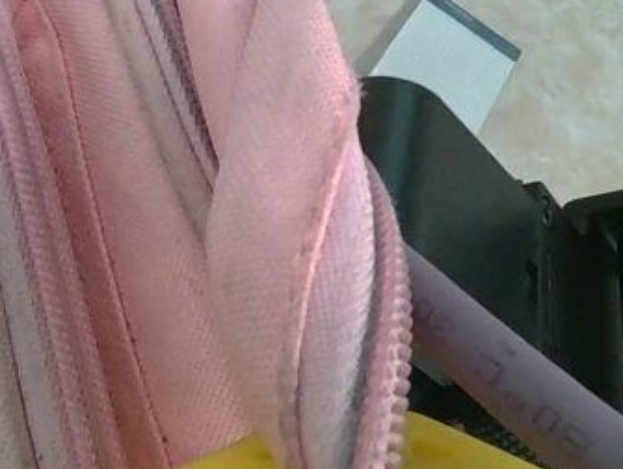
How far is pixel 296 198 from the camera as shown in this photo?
85 millimetres

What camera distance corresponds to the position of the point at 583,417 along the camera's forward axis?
0.228 ft

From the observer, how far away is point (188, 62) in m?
0.116

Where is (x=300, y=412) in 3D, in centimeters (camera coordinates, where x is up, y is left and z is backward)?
(-1.8, 0.1, -7.6)

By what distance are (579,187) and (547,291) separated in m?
0.443

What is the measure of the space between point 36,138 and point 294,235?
62 mm

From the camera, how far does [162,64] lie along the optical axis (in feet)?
0.380

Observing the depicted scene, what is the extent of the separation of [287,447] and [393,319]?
0.65 inches

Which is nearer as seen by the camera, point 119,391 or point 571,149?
point 119,391

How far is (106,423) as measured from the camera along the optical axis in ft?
0.370

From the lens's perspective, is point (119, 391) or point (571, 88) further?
point (571, 88)

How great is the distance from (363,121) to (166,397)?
5.1 centimetres

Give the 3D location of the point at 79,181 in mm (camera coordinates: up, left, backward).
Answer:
(9, 38, -123)

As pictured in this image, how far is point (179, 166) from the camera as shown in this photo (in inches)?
4.49

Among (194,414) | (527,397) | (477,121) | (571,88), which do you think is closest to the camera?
(527,397)

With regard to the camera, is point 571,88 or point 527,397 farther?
point 571,88

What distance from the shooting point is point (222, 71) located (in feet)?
0.353

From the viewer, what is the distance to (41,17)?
0.128 metres

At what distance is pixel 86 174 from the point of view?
4.82 inches

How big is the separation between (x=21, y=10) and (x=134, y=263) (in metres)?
0.052

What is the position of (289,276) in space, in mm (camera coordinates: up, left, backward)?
(-4, 2, -81)

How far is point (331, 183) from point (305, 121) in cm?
1.0

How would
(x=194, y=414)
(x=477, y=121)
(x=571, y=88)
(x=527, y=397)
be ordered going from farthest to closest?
(x=571, y=88) > (x=477, y=121) > (x=194, y=414) > (x=527, y=397)
